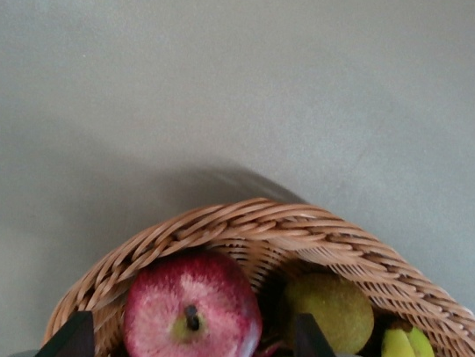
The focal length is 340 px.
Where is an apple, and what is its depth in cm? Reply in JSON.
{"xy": [191, 318], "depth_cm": 16.4}
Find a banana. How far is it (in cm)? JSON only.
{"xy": [408, 353], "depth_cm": 23.1}
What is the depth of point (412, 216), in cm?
25.4
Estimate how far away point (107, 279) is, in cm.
17.6
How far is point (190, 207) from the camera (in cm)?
23.6
